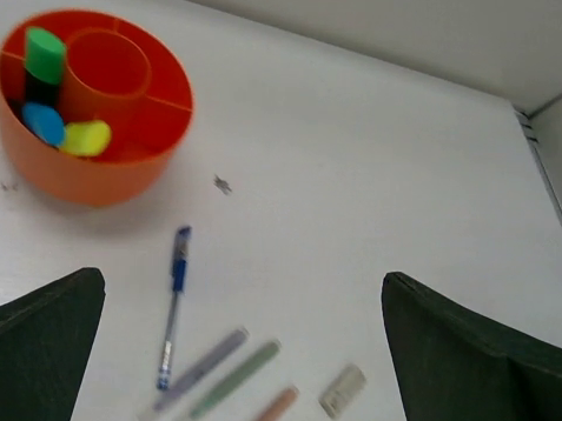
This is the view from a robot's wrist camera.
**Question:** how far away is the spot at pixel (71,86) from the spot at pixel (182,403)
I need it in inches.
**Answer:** 10.3

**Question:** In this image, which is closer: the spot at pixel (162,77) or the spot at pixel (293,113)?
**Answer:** spot at pixel (162,77)

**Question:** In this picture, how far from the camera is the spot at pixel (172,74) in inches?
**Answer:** 15.8

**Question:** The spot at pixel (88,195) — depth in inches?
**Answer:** 14.4

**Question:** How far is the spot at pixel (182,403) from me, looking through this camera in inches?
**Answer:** 14.5

